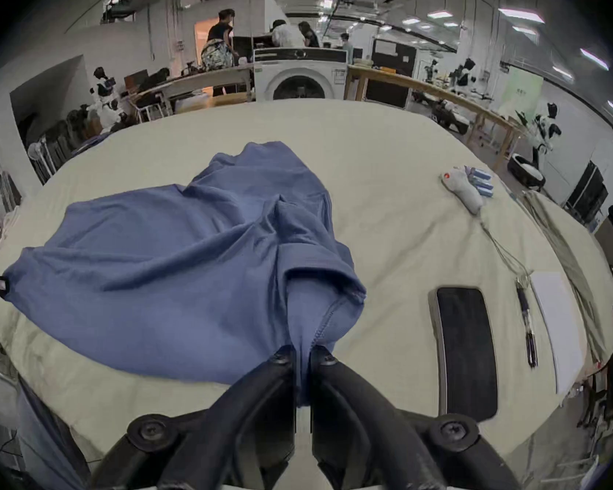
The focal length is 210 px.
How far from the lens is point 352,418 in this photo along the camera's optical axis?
62 mm

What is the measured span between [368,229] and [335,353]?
167 mm

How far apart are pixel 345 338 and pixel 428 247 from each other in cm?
17.2

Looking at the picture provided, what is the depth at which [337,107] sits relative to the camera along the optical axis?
701 millimetres

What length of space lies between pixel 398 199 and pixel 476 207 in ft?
0.543

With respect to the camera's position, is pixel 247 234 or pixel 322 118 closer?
pixel 247 234

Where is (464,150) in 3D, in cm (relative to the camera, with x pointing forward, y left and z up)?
(55.8, -56.5, 34.6)

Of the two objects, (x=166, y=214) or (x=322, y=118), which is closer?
(x=166, y=214)

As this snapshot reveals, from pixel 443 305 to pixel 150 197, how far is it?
0.453m

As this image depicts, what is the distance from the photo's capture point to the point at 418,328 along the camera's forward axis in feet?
0.605

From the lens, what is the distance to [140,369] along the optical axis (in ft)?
0.389

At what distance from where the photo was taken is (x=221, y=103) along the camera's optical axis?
1.393 metres

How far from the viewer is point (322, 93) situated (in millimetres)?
1159

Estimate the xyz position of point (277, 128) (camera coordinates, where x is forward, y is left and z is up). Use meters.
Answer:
(0.511, 0.076, 0.318)

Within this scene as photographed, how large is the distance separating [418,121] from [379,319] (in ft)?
2.966

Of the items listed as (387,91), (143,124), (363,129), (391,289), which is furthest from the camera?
(387,91)

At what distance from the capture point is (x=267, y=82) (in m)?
1.080

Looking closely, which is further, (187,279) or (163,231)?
(163,231)

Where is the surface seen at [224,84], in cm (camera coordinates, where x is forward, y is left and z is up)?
(119.9, 60.6, 122.9)

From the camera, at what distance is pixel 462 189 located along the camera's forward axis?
0.330 m

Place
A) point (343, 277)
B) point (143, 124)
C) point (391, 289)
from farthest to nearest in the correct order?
point (143, 124) → point (391, 289) → point (343, 277)

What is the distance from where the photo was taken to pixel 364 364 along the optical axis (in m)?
0.165

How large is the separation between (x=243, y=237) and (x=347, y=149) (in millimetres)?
346
